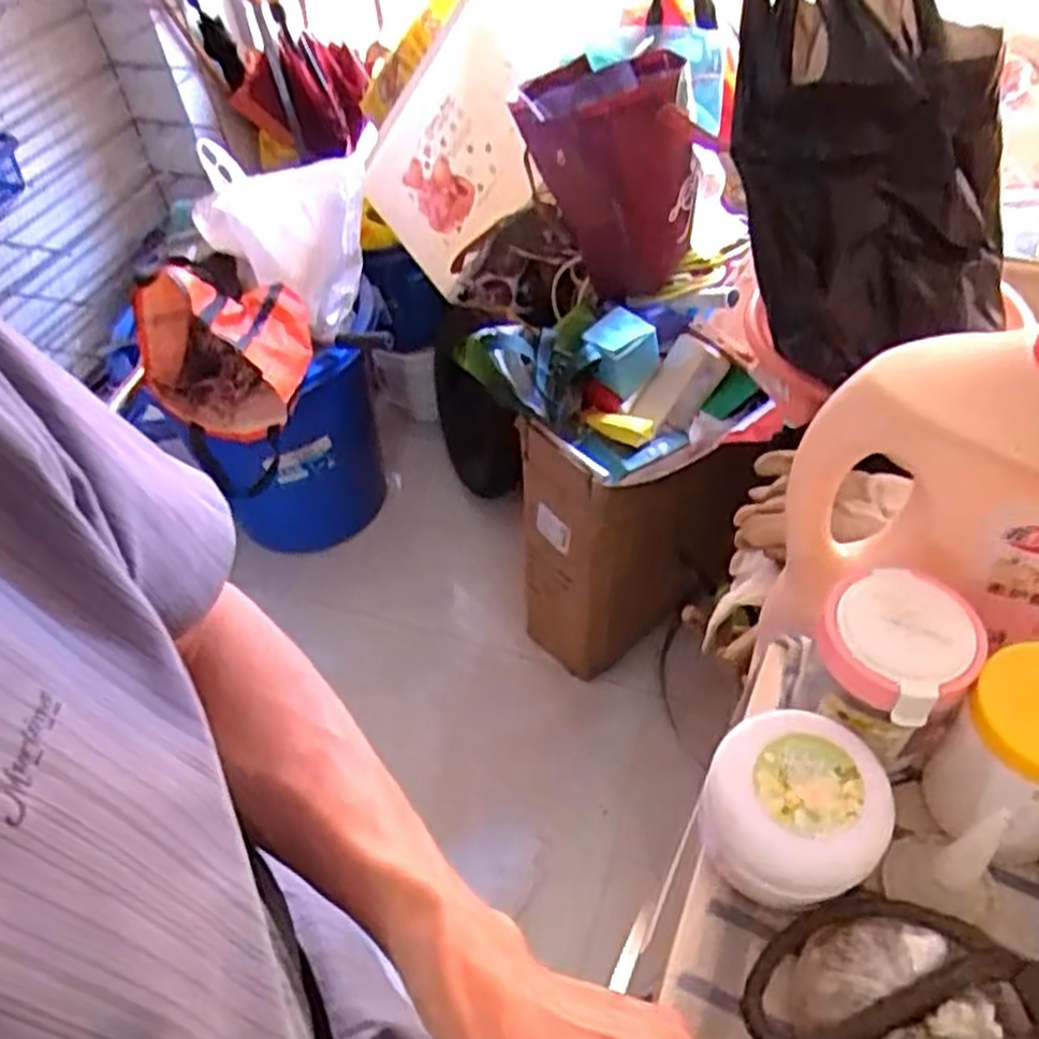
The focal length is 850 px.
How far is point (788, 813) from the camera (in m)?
0.384
